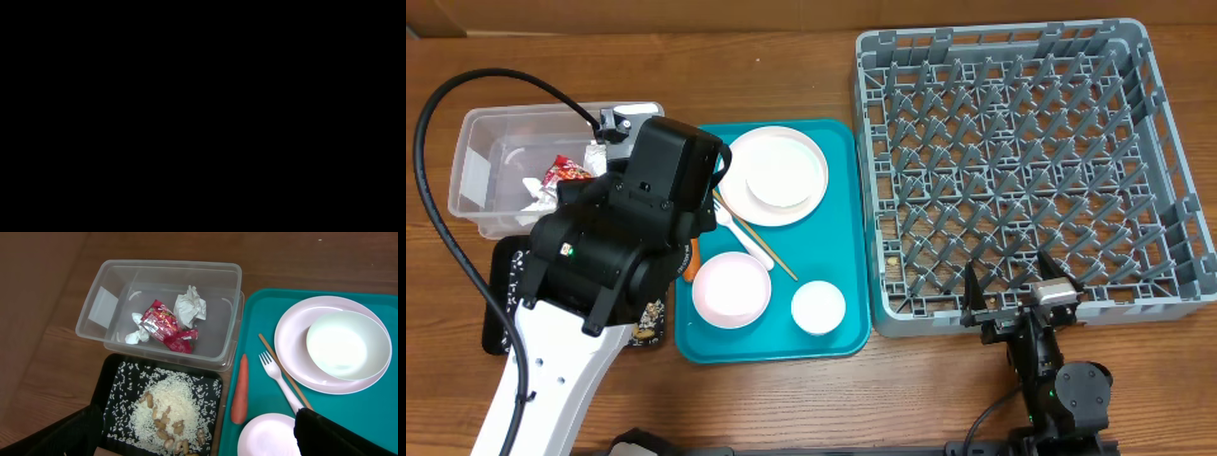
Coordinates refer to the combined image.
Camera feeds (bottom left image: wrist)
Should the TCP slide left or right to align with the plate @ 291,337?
right
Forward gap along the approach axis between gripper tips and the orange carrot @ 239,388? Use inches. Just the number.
9.1
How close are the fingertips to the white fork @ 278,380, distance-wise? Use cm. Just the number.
31.6
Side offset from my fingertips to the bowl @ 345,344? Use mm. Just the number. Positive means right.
268
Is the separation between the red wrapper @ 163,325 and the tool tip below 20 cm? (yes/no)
no
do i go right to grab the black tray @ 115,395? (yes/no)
no
